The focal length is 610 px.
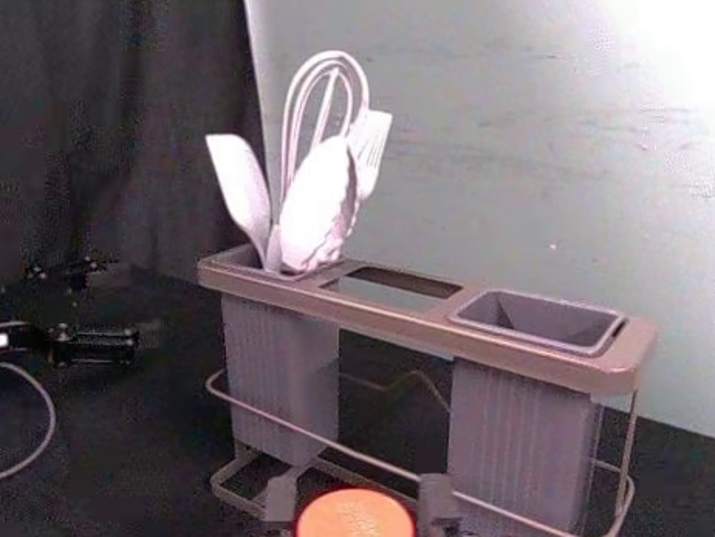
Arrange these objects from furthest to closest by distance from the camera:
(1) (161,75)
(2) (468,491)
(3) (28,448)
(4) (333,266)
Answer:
(1) (161,75) → (3) (28,448) → (4) (333,266) → (2) (468,491)

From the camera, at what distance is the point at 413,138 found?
89.4 cm

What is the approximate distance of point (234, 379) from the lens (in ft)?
1.217

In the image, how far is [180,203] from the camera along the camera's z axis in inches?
39.27

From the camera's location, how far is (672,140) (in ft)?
2.328

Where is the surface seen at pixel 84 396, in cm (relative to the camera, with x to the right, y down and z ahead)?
(-23.4, 11.0, 50.5)

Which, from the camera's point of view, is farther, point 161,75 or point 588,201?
point 161,75

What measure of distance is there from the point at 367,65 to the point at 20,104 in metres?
0.489

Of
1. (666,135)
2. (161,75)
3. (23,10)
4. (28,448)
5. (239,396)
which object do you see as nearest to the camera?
(239,396)

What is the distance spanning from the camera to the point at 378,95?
0.908m

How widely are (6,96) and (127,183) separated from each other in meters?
0.221

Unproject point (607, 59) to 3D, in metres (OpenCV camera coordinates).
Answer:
(0.288, -0.242, 0.724)

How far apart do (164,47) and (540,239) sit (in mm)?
626

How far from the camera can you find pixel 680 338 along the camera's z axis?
763 millimetres

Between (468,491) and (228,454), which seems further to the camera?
(228,454)

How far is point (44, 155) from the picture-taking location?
838 millimetres

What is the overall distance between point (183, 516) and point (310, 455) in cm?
9.6

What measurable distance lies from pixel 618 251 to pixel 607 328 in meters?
0.562

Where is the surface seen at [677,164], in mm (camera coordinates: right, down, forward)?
(362, -118, 714)

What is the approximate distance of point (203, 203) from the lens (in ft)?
3.286

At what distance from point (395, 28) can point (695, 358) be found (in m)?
0.579

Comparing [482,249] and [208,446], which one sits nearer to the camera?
[208,446]

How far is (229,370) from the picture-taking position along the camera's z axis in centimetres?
37.1
